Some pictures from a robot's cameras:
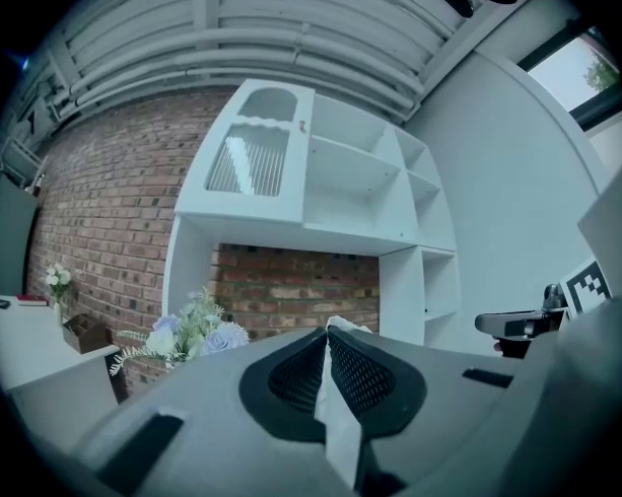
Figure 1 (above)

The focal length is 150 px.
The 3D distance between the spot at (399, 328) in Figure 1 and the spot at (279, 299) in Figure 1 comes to 0.477 m.
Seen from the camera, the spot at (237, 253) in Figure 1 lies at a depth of 0.590 m.
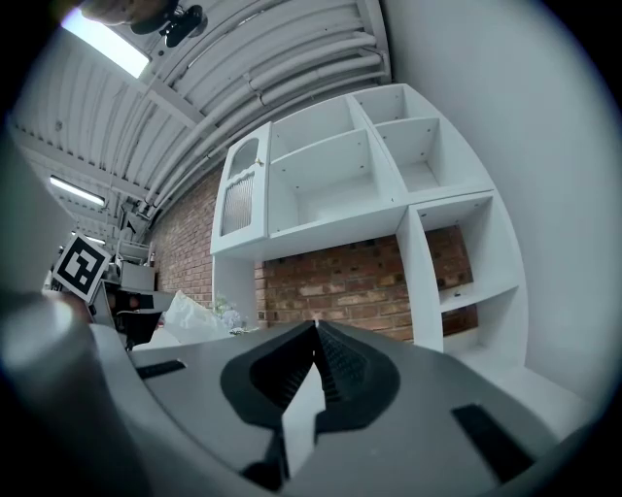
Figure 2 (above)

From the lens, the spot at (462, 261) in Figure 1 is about 0.699 m away.
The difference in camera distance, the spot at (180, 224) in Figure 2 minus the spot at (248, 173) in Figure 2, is 0.881 m.
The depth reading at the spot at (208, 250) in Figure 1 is 0.466 m.
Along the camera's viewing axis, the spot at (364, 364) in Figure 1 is 0.064 m out.
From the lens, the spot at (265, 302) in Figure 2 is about 0.750 m away.
